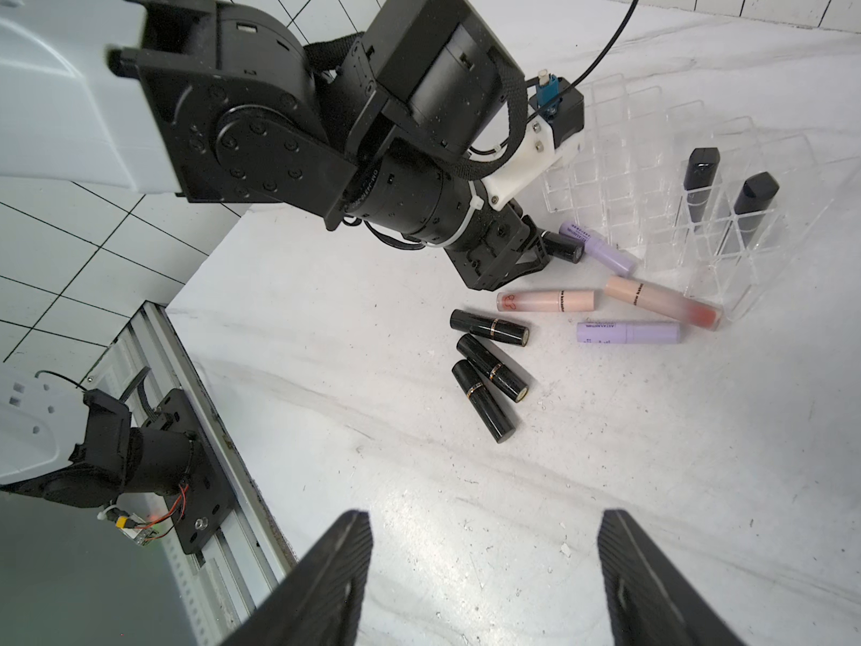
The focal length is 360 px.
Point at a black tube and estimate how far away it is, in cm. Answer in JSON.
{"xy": [471, 384], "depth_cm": 33.3}
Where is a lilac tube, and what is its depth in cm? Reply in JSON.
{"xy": [604, 252], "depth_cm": 33.8}
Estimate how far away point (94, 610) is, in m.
0.413
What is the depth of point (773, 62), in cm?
36.1
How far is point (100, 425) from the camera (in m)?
0.348
